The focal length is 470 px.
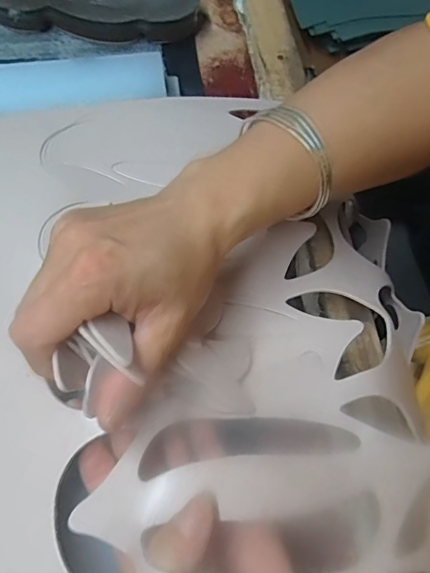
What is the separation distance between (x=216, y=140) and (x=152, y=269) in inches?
7.54

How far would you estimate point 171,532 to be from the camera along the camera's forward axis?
0.181 metres

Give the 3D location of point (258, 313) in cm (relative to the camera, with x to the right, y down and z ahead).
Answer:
(2.6, 1.6, 28.8)

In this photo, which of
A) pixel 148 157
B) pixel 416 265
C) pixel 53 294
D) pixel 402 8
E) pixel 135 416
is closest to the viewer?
pixel 53 294

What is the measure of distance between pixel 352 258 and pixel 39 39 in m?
0.353

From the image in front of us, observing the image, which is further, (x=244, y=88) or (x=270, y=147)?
(x=244, y=88)

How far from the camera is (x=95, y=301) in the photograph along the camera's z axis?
0.186 meters

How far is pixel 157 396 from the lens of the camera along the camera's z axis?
0.741ft

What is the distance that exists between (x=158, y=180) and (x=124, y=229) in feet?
0.457

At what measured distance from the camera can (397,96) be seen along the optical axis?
247 mm

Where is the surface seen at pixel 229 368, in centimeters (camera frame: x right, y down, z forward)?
(0.7, 4.3, 24.8)

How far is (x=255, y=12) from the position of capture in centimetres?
46.4

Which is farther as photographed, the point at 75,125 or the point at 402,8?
the point at 402,8

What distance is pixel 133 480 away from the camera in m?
0.201

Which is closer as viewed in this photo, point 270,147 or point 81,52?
point 270,147

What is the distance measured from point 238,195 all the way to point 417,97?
0.108 m

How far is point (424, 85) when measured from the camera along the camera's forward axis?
0.802 feet

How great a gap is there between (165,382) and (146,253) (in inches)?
2.72

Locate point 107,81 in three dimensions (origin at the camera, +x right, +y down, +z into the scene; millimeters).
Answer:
(-87, -166, 374)

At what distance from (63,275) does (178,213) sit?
0.063m

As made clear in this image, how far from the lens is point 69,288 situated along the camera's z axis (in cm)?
18.1

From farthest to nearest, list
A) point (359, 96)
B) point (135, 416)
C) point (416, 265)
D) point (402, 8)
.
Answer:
point (402, 8) > point (416, 265) > point (359, 96) > point (135, 416)

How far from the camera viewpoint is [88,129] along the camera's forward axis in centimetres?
34.1
